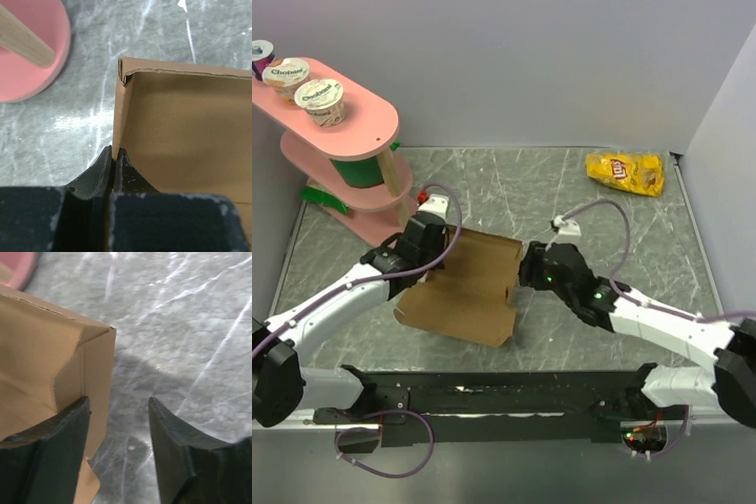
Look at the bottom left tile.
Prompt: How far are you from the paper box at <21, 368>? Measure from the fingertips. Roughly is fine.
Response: 147 mm.

